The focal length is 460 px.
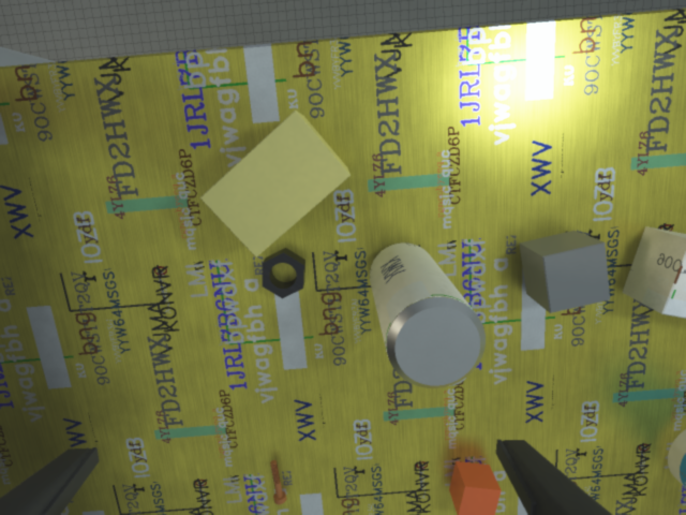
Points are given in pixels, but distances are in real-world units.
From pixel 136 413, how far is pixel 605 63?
46.6 centimetres

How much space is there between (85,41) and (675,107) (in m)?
0.956

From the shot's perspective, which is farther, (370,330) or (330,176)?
(370,330)

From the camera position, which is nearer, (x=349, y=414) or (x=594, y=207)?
(x=594, y=207)

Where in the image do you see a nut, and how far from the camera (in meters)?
[279, 284], 0.361 meters

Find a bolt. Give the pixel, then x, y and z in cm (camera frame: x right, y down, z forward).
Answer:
[279, 491], at (-5.7, 21.0, 41.2)

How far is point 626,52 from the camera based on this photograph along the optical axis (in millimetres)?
330

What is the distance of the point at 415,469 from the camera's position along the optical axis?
16.45 inches

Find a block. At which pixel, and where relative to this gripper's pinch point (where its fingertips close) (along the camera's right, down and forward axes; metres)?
[277,184], offset (-0.028, -0.097, 0.154)

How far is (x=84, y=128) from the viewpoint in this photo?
338 millimetres

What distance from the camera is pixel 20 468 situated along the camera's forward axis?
16.19 inches

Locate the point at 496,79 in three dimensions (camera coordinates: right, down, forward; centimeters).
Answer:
(11.2, -12.9, 33.4)

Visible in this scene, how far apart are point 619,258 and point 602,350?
8.1 cm

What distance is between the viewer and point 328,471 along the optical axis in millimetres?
417

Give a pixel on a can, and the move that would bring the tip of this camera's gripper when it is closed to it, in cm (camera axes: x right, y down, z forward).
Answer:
(424, 319), offset (5.4, -2.0, 11.2)

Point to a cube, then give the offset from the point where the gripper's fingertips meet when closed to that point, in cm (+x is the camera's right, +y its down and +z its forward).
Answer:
[565,270], offset (17.0, -4.3, 20.1)

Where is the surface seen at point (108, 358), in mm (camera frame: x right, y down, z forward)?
(-197, 85, 385)

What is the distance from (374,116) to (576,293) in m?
0.195

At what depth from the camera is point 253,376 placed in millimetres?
391

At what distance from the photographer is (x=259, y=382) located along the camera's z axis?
39.3cm

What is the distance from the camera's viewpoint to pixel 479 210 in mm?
358

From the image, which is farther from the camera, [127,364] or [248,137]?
[127,364]
